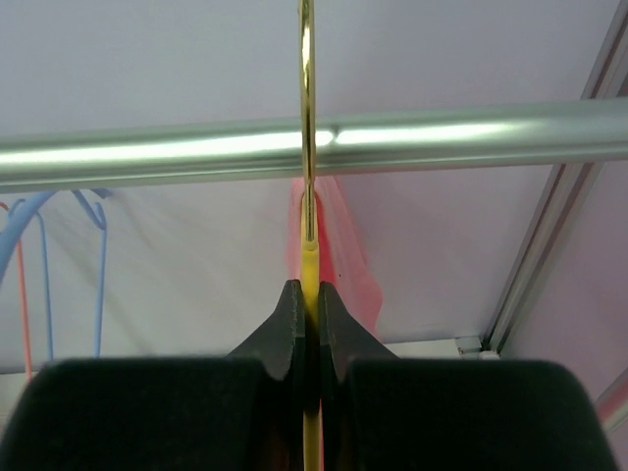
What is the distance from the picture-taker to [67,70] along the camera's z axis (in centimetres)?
31.2

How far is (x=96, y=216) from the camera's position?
16.72 inches

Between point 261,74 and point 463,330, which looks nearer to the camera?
point 261,74

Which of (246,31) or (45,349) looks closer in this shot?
(246,31)

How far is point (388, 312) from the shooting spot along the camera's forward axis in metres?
0.585

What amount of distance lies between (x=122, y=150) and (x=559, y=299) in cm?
50.1

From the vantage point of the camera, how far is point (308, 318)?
0.343 ft

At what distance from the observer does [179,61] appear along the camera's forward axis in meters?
0.312

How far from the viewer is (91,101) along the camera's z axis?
33.2 centimetres

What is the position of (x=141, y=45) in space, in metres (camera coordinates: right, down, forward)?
(-0.140, -0.154, 0.302)

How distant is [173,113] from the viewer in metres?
0.344

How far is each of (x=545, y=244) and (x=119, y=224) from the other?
499 mm

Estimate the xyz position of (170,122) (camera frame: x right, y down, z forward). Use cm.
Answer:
(-13.5, -10.7, 35.0)

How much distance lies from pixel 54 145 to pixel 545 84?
1.228 ft

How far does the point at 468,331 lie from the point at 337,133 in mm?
601

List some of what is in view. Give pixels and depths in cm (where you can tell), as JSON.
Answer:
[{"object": "rail", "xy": [441, 143], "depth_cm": 11.8}, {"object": "pink t-shirt", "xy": [344, 250]}, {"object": "yellow hanger", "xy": [309, 267]}]

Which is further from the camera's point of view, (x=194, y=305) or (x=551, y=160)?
(x=194, y=305)

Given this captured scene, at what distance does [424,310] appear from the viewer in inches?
23.02
